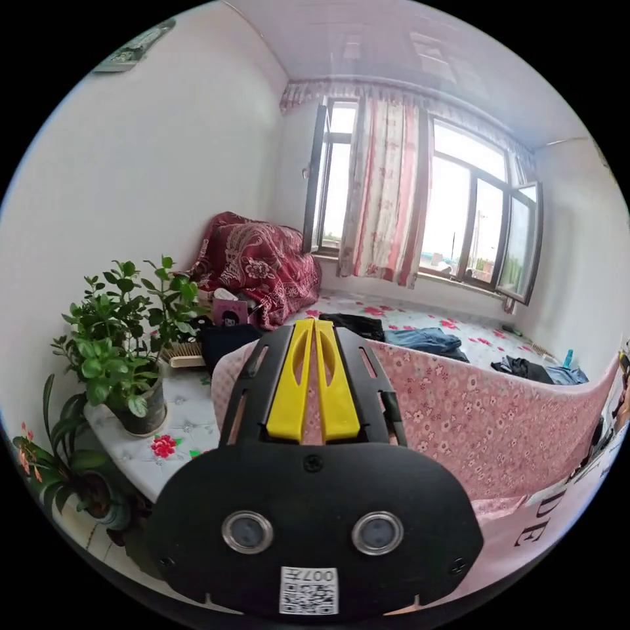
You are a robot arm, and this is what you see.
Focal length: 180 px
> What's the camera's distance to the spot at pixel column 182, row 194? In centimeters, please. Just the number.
64.3
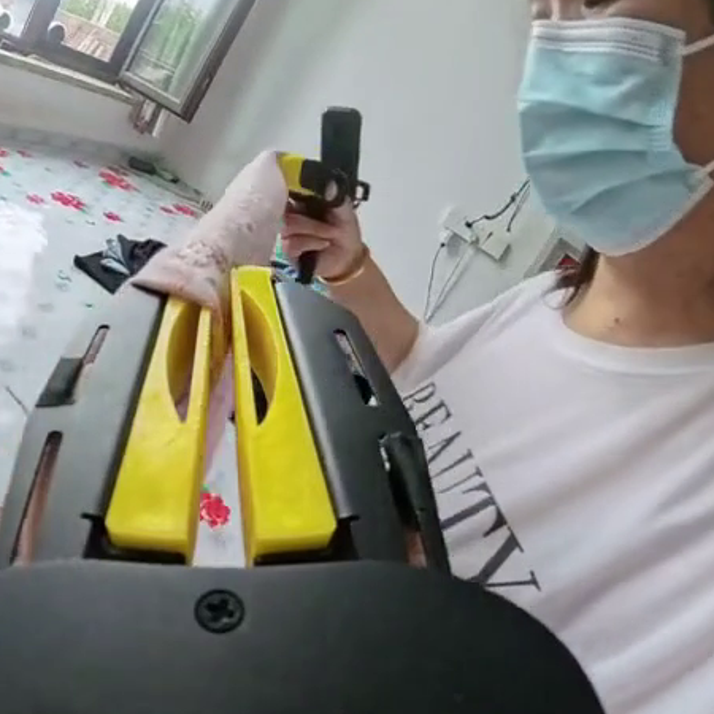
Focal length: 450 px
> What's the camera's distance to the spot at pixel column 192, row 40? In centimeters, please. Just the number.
167.8
